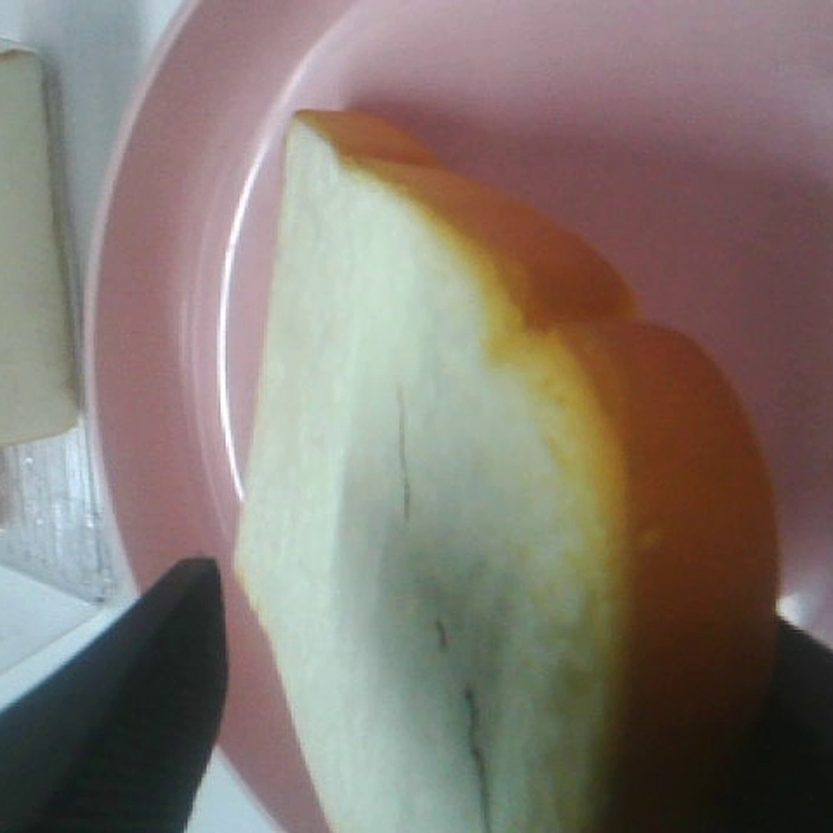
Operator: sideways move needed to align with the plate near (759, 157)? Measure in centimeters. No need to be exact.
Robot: 5 cm to the right
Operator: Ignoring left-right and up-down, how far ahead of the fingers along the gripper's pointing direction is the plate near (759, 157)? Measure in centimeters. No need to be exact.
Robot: 3 cm
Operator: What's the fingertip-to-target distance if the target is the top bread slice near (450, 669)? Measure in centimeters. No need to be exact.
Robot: 3 cm
